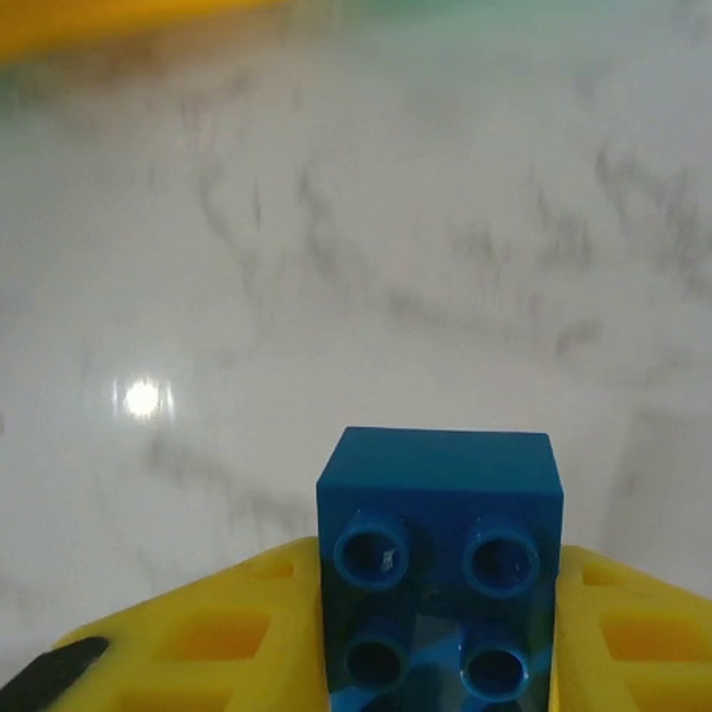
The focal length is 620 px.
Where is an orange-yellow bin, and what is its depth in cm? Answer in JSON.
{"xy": [0, 11], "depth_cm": 18.5}
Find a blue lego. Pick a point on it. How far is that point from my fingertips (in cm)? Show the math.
Where the fingertips would meet: at (438, 579), depth: about 9.3 cm
Blue lego: at (440, 524), depth: about 7.9 cm
Forward = object depth - fingertip depth = 7.9 - 9.3 = -1.4 cm
Right of the fingertips: about 0.0 cm
Down from the fingertips: about -1.3 cm
Total distance = sqrt(forward^2 + right^2 + down^2) = sqrt((-1.4)^2 + 0.0^2 + (-1.3)^2) = 1.9 cm
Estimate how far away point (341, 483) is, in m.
0.080
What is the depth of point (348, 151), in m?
0.213
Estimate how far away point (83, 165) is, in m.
0.220
